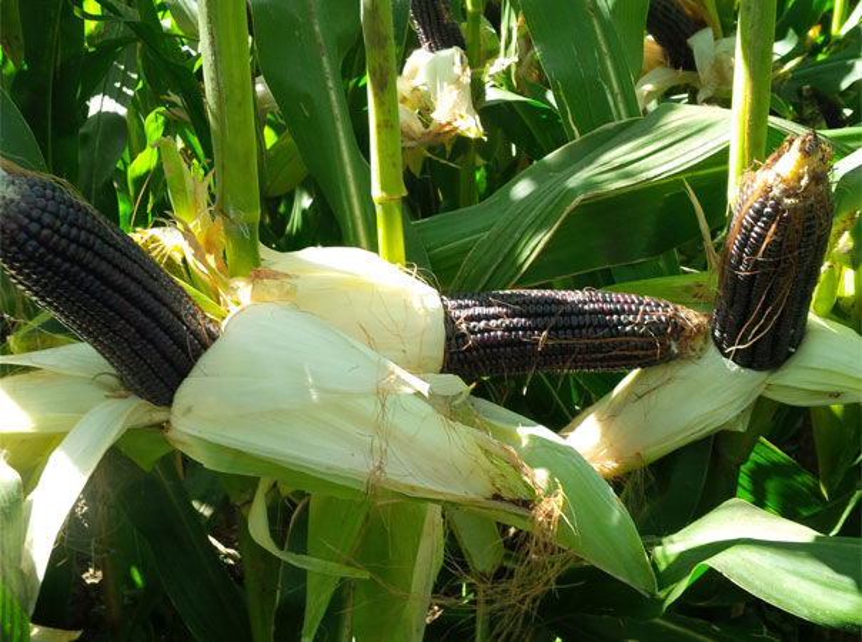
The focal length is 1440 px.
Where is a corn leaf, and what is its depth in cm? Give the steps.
Pixel: (591, 203)
Edge pixels: (433, 263), (797, 126)
Apparent size = √((797 − 433)² + (263 − 126)²) = 389 px
Actual size ≈ 23.3 cm
Depth = focal length × actual size / apparent size = 1440 × 23.3 / 389 = 86.3 cm
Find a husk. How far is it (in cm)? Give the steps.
Pixel: (336, 413)
Edge pixels: (199, 364), (533, 490)
Apparent size = √((533 − 199)² + (490 − 364)²) = 357 px
Actual size ≈ 16.9 cm
Depth = focal length × actual size / apparent size = 1440 × 16.9 / 357 = 68.2 cm
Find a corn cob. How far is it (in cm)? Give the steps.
Pixel: (564, 333)
Edge pixels: (447, 333), (704, 330)
Apparent size = √((704 − 447)² + (333 − 330)²) = 257 px
Actual size ≈ 13.5 cm
Depth = focal length × actual size / apparent size = 1440 × 13.5 / 257 = 75.6 cm
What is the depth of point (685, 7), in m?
1.152
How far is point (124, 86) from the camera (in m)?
0.994
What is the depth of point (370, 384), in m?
0.682
